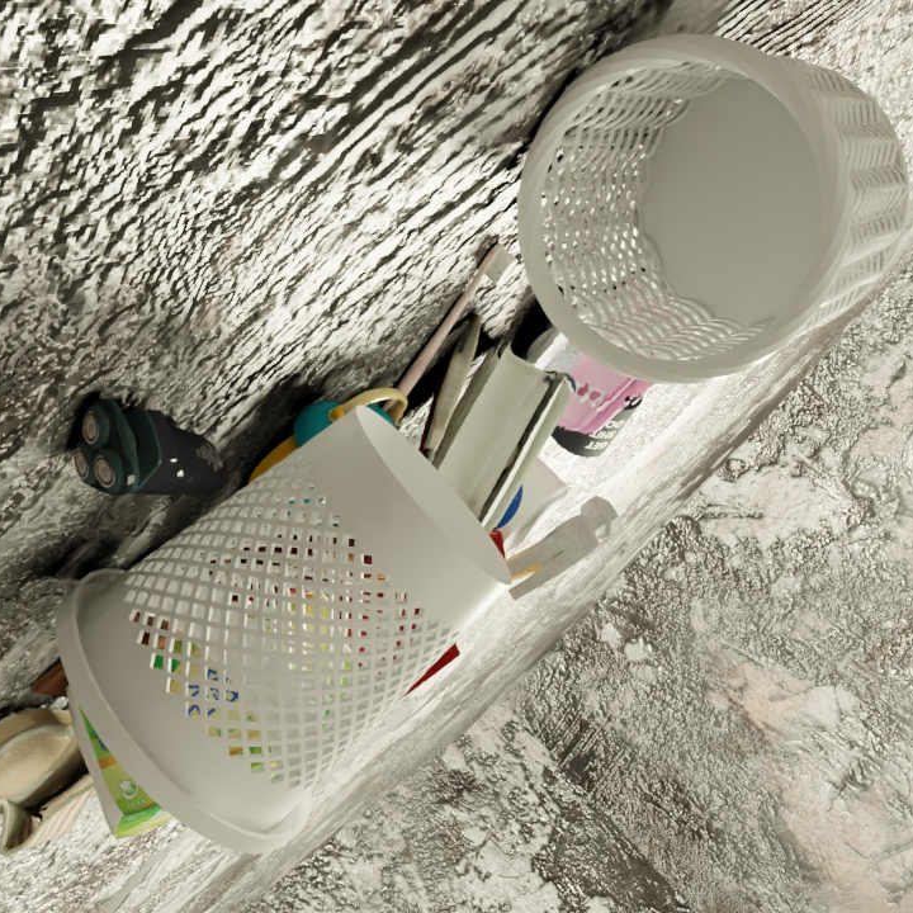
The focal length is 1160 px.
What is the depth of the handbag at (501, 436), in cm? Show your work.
Edges: (565, 375), (482, 527)
True size ≈ 13.7 cm
Size in pixels = sqrt((565 - 482)^2 + (527 - 375)^2) = 173 px
Distance from the camera = focal length * true size / size in pixels = 1160 * 13.7 / 173 = 91.9 cm
